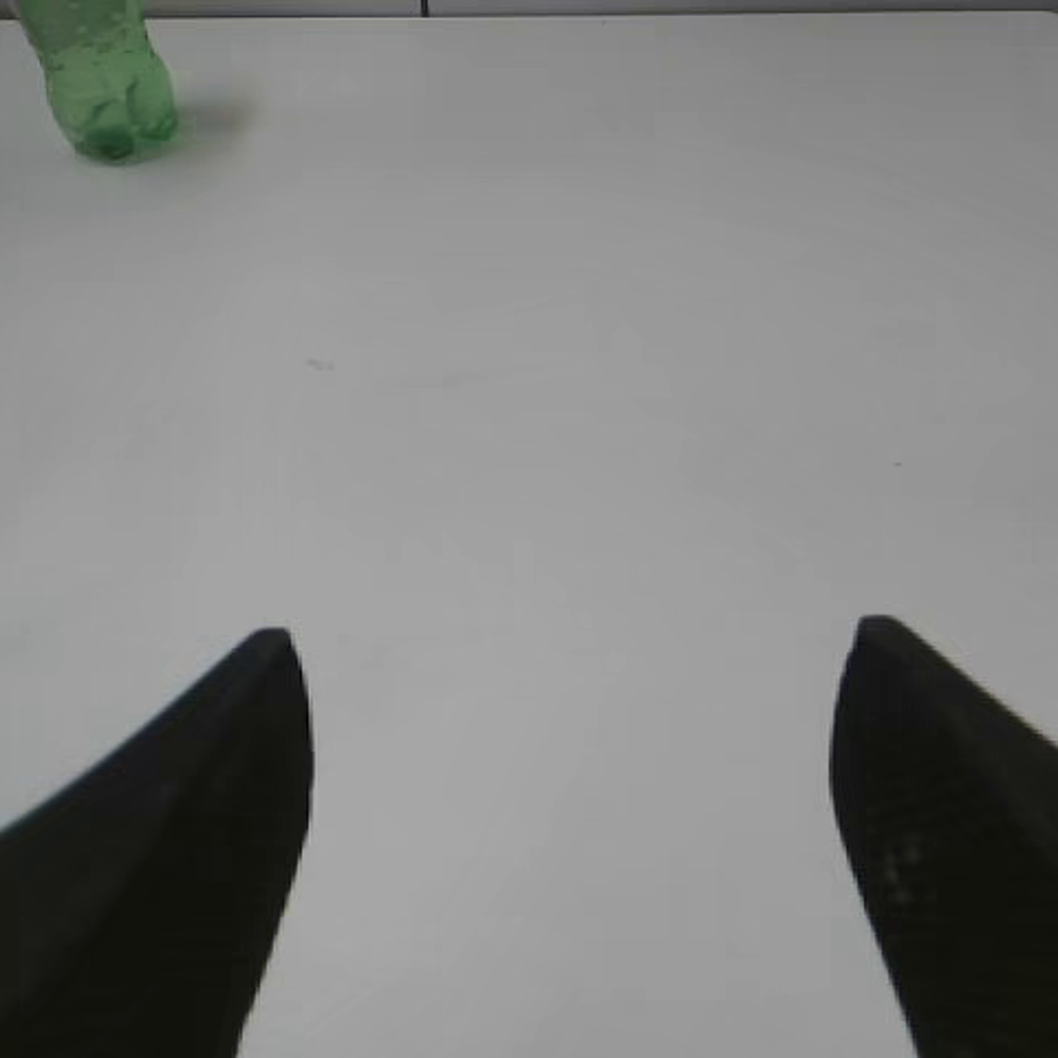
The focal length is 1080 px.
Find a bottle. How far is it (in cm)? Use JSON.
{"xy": [106, 78], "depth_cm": 52.2}
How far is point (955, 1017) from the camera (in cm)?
9.4
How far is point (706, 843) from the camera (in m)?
0.341
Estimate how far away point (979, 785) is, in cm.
8.8
